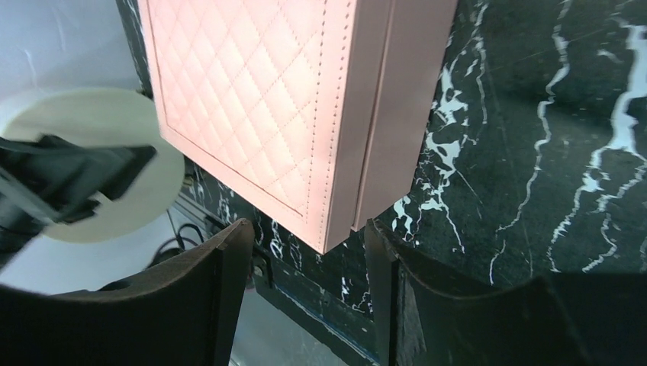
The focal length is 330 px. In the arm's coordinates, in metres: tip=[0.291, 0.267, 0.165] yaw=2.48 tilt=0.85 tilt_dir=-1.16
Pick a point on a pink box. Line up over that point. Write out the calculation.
Pink box: at (295, 80)
Going straight down, the gripper lands at: (455, 138)
Offset right in the picture ≈ -0.049 m
Offset up in the picture ≈ 0.050 m
Picture right, in the arm's axes = (cos(yaw), sin(yaw)) = (cos(2.48), sin(2.48)) = (-0.789, 0.614)
Picture up, in the arm's axes = (-sin(yaw), cos(yaw)) = (-0.614, -0.789)
Move = offset right · picture right + offset up · picture up = -0.049 · (-0.789, 0.614) + 0.050 · (-0.614, -0.789) = (0.008, -0.070) m
Target = tip + move = (0.291, 0.267) + (0.008, -0.070) = (0.299, 0.197) m
Distance to move = √(0.008² + (-0.070)²) = 0.070 m
Lined up before moving (within 0.02 m)? 0.070 ≥ 0.02, so no
